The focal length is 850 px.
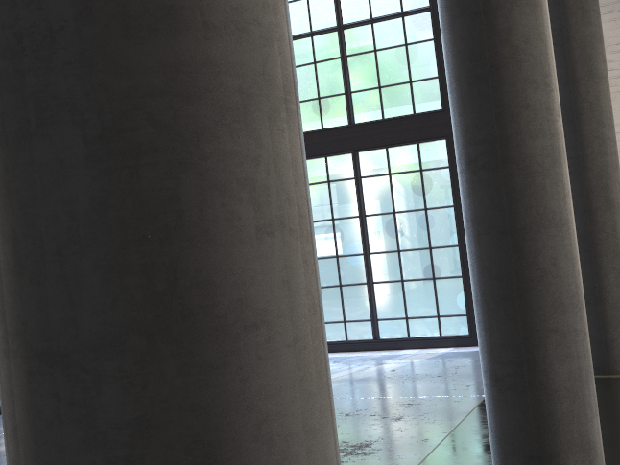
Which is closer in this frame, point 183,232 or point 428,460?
point 183,232

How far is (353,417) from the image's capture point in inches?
250

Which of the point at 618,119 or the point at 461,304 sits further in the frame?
the point at 461,304

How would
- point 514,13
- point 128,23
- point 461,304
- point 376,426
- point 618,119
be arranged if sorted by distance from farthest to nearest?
point 461,304 > point 618,119 > point 376,426 > point 514,13 > point 128,23

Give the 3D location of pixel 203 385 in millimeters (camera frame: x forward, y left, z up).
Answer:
(1167, 144, -209)

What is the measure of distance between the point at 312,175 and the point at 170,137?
28.0ft

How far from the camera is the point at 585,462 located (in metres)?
4.00

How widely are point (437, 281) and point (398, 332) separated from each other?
2.36 ft

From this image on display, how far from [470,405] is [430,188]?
328cm

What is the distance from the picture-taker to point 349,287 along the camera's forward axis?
9564 mm

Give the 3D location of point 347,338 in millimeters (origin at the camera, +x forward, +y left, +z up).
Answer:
(9605, -425, -1192)

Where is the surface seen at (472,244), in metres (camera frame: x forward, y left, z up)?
(4.15, -0.79, -0.06)

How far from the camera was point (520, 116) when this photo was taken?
156 inches

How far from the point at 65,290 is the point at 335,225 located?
846 cm

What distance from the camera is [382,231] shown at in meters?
9.36

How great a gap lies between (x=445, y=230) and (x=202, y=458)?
8073 mm

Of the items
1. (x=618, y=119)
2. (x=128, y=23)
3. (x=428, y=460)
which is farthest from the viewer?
(x=618, y=119)

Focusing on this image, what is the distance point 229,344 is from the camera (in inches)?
46.7

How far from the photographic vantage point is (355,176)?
30.9 feet

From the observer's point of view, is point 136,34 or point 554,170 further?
point 554,170

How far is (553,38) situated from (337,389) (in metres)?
3.46

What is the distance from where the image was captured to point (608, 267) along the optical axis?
677 centimetres

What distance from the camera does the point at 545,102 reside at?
13.1ft
